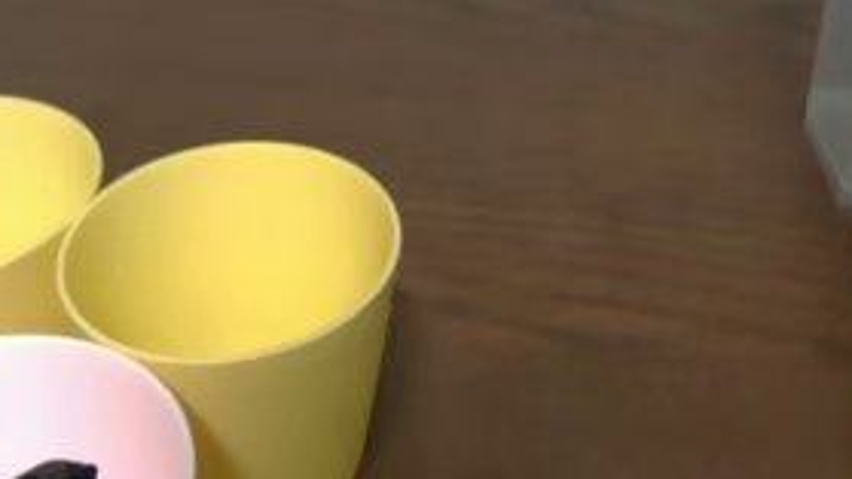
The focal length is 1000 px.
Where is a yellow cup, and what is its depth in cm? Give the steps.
Position in the image: (233, 248)
Endpoints: (171, 156), (356, 465)
Size in the image = √((356 - 171)² + (465 - 156)²) = 360 px
Real size ≈ 9.5 cm
Distance = focal length × real size / size in the image = 1000 × 9.5 / 360 = 26.4 cm
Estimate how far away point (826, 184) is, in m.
0.42
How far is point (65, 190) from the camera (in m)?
0.27
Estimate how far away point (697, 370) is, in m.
0.33
